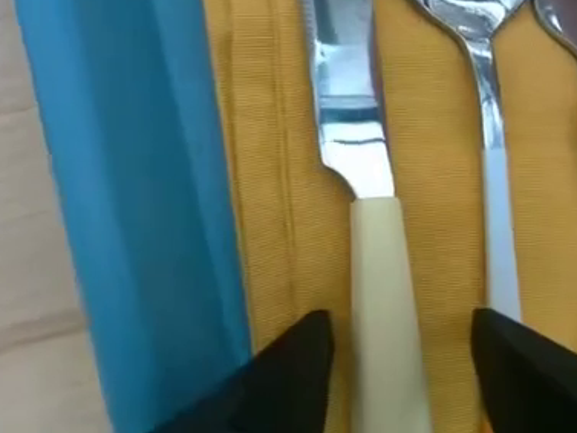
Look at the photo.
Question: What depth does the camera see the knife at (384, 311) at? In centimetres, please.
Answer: 10.1 cm

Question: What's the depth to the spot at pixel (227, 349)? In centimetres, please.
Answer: 10.9 cm

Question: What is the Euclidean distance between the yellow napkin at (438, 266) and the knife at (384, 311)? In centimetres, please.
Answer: 1.8 cm

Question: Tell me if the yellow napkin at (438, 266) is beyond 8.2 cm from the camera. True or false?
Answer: True

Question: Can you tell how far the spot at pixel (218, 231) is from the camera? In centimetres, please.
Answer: 11.2 cm

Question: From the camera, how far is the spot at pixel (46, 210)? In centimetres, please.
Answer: 11.8 cm

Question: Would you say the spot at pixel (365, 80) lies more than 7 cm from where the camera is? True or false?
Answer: True

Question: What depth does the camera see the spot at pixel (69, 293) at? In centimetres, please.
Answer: 11.8 cm

